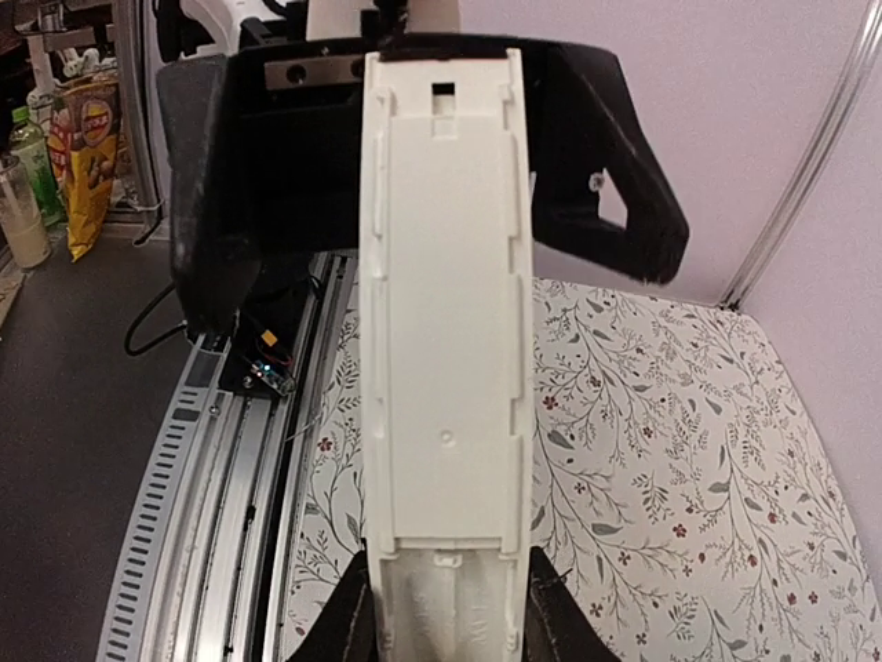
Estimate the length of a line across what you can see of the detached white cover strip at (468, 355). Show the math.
Actual span ≈ 2.8 cm
Edge pixels: (361, 357), (531, 355)
Apparent span = √((531 - 361)² + (357 - 355)²) = 170 px
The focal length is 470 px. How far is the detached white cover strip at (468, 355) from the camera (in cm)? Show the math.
Distance = focal length × actual span / apparent span = 470 × 2.8 / 170 = 7.7 cm
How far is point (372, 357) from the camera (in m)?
0.078
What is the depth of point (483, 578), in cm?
7.9
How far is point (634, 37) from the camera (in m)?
0.491
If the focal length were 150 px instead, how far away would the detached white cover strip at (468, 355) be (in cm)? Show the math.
Distance = focal length × actual span / apparent span = 150 × 2.8 / 170 = 2.5 cm
